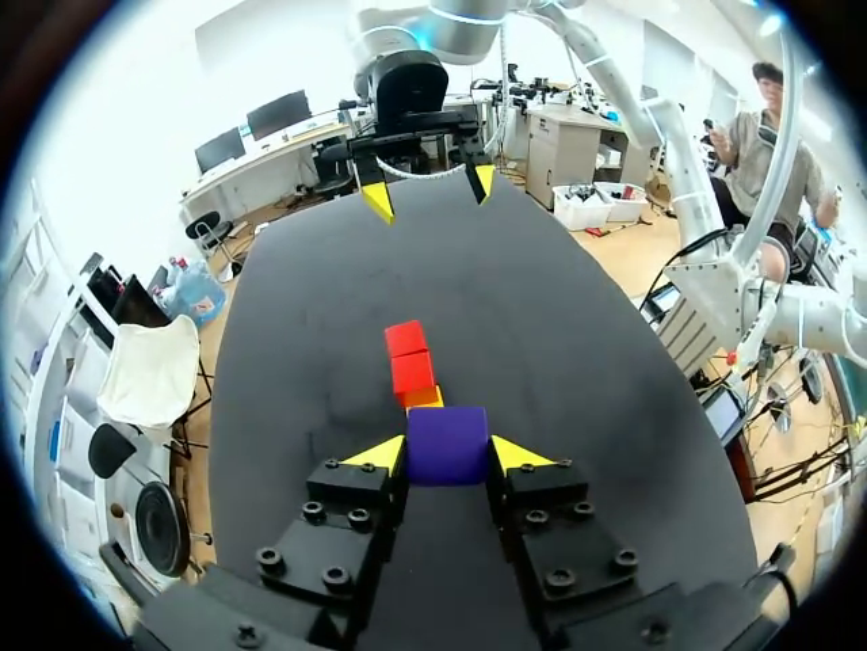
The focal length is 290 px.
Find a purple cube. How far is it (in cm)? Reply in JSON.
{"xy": [447, 437], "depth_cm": 10.2}
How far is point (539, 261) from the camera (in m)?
0.457
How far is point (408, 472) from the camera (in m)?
0.096
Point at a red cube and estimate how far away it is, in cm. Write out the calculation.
Location: (404, 338)
Edges: (387, 342), (423, 335)
Apparent span = sqrt((423 - 387)^2 + (342 - 335)^2) = 37 px
Real span ≈ 3.0 cm
Depth = focal length * real span / apparent span = 290 * 3.0 / 37 = 23.5 cm
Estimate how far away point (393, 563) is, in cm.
21.1
